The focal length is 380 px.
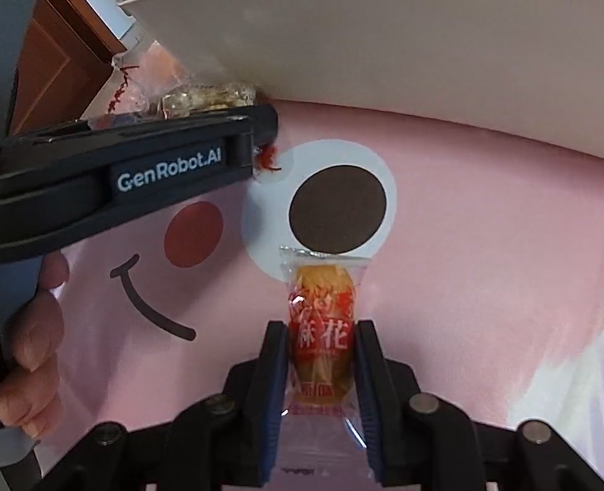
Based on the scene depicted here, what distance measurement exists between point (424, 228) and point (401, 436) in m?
0.085

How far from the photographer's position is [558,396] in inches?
3.82

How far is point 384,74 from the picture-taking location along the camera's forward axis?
0.138 metres

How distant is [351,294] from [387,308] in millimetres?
20

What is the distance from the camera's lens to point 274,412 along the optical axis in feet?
0.277

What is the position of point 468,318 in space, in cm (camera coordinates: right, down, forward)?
(5.7, 2.5, 11.8)

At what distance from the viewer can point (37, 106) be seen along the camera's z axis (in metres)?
1.531

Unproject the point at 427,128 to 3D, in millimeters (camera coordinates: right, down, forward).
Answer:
(55, -51, 152)

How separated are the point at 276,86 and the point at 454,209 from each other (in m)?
0.105

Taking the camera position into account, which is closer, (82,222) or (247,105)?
(82,222)

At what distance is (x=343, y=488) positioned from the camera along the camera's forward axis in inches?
4.29

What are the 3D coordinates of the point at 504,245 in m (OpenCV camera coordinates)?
(0.074, 0.000, 0.123)

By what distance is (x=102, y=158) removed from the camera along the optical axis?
2.95 inches

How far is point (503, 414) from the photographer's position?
0.334 feet

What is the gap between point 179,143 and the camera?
91 millimetres

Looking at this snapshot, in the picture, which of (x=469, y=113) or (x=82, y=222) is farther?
(x=469, y=113)

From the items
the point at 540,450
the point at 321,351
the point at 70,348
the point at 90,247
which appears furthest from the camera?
the point at 90,247

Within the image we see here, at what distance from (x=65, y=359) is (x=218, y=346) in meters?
0.106

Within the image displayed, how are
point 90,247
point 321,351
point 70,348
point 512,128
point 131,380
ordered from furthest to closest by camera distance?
1. point 90,247
2. point 70,348
3. point 131,380
4. point 512,128
5. point 321,351

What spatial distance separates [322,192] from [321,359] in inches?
2.91

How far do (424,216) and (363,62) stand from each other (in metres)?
0.066

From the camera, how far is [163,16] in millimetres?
144

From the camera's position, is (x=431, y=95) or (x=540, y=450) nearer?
(x=540, y=450)
